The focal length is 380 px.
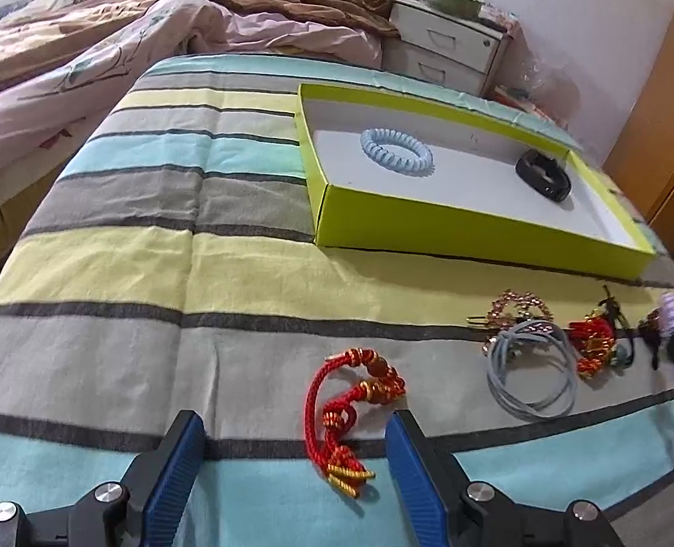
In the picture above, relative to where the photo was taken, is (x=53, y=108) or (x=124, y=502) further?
(x=53, y=108)

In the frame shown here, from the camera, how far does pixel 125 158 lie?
0.20 metres

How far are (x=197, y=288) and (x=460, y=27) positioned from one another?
1.32 metres

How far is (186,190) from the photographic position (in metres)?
0.19

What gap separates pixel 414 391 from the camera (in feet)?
0.47

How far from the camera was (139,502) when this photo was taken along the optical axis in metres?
0.06

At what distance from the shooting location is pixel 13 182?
40.8 centimetres

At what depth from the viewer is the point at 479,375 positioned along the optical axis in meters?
0.15

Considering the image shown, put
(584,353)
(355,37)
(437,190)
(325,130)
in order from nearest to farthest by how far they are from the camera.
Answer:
(584,353) → (437,190) → (325,130) → (355,37)

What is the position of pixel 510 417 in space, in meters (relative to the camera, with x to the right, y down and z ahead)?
(0.076, 0.059, 0.143)

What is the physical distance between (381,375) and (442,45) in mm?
1342

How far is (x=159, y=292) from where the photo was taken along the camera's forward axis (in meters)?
0.14

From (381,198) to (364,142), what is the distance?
11.1cm

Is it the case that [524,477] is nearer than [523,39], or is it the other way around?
[524,477]

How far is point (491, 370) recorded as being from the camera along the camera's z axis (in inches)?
5.85

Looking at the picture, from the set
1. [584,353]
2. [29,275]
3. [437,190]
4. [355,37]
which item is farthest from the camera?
[355,37]

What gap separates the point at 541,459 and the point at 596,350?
0.243 feet

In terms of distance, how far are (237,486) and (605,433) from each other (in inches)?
6.99

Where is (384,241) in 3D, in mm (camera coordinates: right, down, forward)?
(24, -16, 187)

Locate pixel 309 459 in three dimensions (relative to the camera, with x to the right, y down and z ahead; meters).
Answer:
(-0.008, 0.061, 0.114)

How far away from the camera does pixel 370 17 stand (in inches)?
44.31

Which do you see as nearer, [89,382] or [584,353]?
[89,382]

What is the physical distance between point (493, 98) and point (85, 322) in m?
1.60
